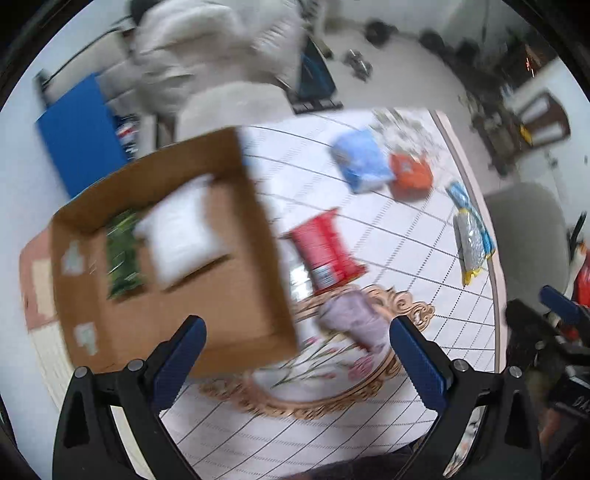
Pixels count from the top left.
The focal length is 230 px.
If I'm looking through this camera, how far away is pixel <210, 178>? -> The depth of pixel <210, 178> is 0.290 meters.
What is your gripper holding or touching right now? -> My gripper's fingers are open and aren't holding anything.
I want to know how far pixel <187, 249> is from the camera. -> Looking through the camera, pixel <187, 249> is about 0.240 meters away.
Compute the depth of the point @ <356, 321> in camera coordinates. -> From where the picture was taken, the point @ <356, 321> is about 0.278 meters away.
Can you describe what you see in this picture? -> I see a table with a white, grid-patterned cover, holding an open cardboard box with a green and a white package inside and several colourful packages beside it, with a cluttered room around it and my gripper's open fingers in the foreground.
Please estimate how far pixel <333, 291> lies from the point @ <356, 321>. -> Pixel <333, 291> and the point @ <356, 321> are 0.054 meters apart.
